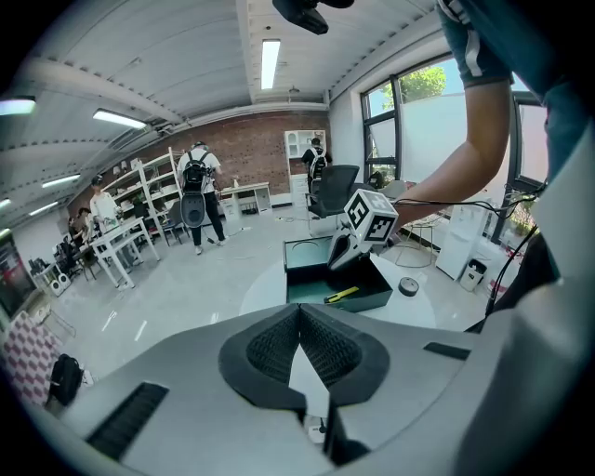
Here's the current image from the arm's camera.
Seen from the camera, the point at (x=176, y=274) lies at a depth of 5 ft.
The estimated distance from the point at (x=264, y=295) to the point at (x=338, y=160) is 13 ft.
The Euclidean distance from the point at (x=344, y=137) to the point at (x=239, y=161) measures 9 ft.
